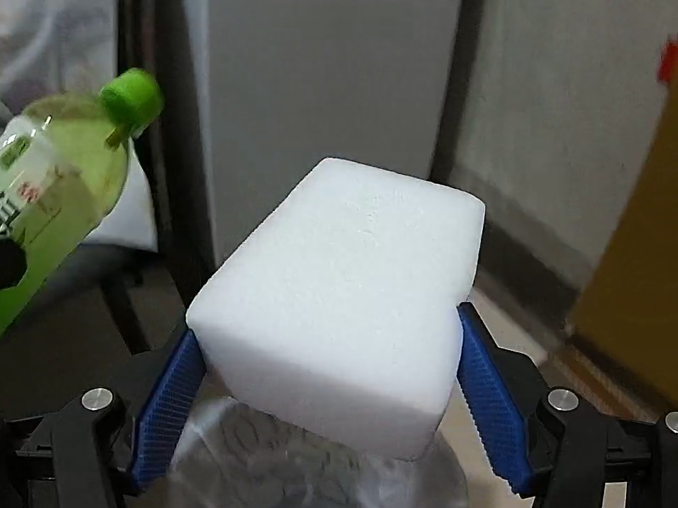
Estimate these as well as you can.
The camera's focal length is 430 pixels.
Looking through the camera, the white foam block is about 111 millimetres away.
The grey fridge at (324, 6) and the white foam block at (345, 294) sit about 604 millimetres from each other.
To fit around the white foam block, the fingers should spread 67 millimetres.
